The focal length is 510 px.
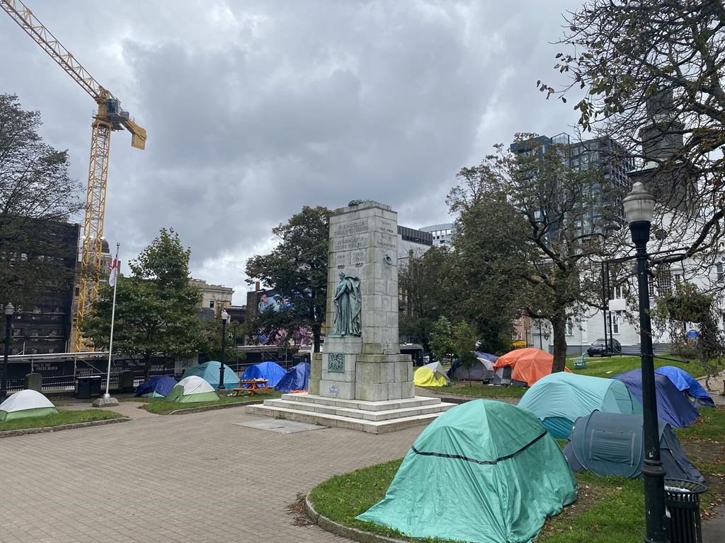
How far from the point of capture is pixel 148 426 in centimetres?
1609

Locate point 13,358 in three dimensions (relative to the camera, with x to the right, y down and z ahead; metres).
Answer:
(-17.57, 4.36, 25.89)

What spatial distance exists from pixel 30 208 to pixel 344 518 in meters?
20.7

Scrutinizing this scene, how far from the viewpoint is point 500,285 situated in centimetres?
2403

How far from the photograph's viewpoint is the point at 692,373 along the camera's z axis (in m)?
27.9

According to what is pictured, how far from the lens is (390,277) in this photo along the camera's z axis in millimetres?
17125

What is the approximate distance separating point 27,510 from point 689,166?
12109 mm

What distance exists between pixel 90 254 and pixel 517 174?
6059 cm

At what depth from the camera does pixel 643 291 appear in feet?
19.7

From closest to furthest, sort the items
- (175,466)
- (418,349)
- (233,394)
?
1. (175,466)
2. (233,394)
3. (418,349)

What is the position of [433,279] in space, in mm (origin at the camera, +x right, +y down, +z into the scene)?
(6353, 727, 45969)

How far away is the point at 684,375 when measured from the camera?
58.9 feet

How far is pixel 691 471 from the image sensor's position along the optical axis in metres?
8.41

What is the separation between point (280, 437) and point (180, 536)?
7015mm

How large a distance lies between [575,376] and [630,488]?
5.30m

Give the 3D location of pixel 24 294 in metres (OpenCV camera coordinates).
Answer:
(-13.79, 0.94, 21.00)

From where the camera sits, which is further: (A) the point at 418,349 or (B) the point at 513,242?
(A) the point at 418,349

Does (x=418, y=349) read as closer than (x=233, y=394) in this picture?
No

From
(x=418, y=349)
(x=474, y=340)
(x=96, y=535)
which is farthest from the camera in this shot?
(x=418, y=349)

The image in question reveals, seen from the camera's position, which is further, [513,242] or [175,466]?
[513,242]

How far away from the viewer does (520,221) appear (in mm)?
23734

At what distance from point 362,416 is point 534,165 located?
1495 cm

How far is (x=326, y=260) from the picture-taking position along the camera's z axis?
3784cm
